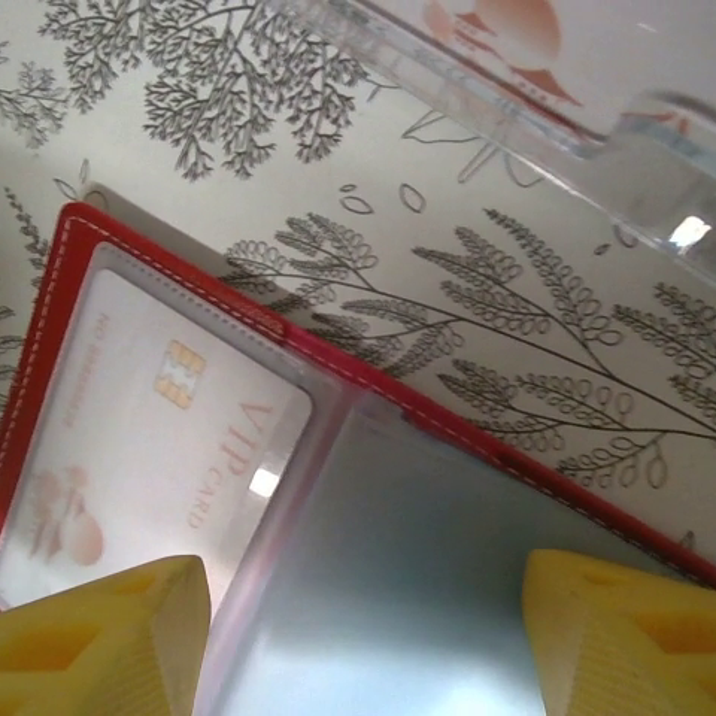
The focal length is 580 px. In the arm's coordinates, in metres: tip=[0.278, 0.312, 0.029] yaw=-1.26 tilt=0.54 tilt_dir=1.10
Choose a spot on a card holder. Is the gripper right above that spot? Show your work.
Card holder: at (363, 528)
Where the gripper would land: (392, 551)
Offset right in the image ≈ -0.005 m
Offset up in the image ≈ 0.004 m
Image right, in the arm's axes = (cos(yaw), sin(yaw)) = (cos(-1.26), sin(-1.26)) = (0.306, -0.952)
Image up, in the arm's axes = (-sin(yaw), cos(yaw)) = (0.952, 0.306)
Move = offset right × image right + offset up × image up = -0.005 × (0.306, -0.952) + 0.004 × (0.952, 0.306) = (0.002, 0.006) m
Target = tip + move = (0.278, 0.312) + (0.002, 0.006) = (0.280, 0.318) m
Distance to move = √(0.002² + 0.006²) = 0.006 m
Lined up (within 0.02 m)? 0.006 < 0.02, so yes
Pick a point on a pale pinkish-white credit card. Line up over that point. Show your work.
Pale pinkish-white credit card: at (164, 443)
Where the gripper would land: (392, 551)
Offset right in the image ≈ -0.046 m
Offset up in the image ≈ 0.018 m
Image right, in the arm's axes = (cos(yaw), sin(yaw)) = (cos(-1.26), sin(-1.26)) = (0.306, -0.952)
Image up, in the arm's axes = (-sin(yaw), cos(yaw)) = (0.952, 0.306)
Move = offset right × image right + offset up × image up = -0.046 × (0.306, -0.952) + 0.018 × (0.952, 0.306) = (0.003, 0.049) m
Target = tip + move = (0.278, 0.312) + (0.003, 0.049) = (0.281, 0.361) m
Distance to move = √(0.003² + 0.049²) = 0.049 m
Lined up before the move (within 0.02 m)? 0.049 ≥ 0.02, so no
